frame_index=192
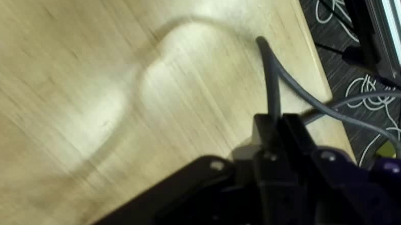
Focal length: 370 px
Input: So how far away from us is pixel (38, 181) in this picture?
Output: 0.214 meters
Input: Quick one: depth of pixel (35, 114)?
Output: 0.200 meters
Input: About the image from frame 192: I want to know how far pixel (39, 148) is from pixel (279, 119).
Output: 0.131 meters
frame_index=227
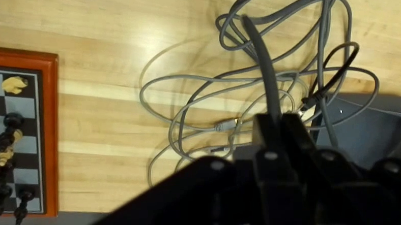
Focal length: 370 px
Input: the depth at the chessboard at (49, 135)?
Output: 0.597 meters
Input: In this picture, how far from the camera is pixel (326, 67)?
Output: 0.608 meters
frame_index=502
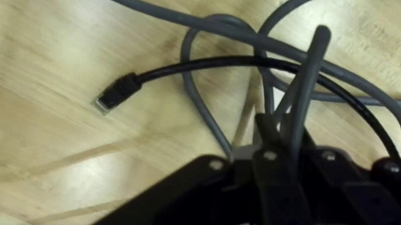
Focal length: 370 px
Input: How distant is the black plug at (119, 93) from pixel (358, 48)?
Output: 0.153 meters
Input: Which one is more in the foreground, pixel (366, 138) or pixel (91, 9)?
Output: pixel (91, 9)
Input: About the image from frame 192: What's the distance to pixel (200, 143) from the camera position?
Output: 0.253 meters
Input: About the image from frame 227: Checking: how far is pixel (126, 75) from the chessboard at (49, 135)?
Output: 0.158 meters
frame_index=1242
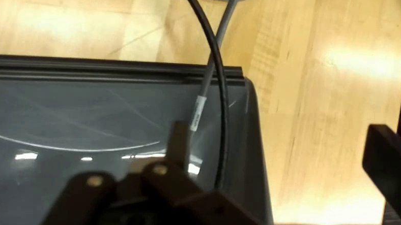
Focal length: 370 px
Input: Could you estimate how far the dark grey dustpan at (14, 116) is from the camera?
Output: 0.241 meters
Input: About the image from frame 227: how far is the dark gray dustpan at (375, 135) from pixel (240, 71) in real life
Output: 0.332 meters
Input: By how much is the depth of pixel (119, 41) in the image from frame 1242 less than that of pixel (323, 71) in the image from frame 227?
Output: 0.331 meters
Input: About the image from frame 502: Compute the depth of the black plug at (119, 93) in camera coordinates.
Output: 0.222 meters
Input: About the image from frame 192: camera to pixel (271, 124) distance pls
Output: 0.153 meters
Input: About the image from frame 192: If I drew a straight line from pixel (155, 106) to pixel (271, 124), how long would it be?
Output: 0.095 meters
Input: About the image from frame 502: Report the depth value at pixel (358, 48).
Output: 0.235 meters
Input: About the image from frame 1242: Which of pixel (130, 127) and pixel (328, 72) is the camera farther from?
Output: pixel (328, 72)
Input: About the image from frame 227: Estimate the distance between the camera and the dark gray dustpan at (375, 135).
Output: 0.726 meters
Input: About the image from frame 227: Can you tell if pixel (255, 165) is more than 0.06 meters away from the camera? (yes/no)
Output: yes
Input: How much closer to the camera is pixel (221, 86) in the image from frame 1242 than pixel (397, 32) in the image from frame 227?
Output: 0.311 meters
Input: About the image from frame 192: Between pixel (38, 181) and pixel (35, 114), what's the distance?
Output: 0.040 meters
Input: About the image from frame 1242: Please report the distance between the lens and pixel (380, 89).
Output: 0.366 meters
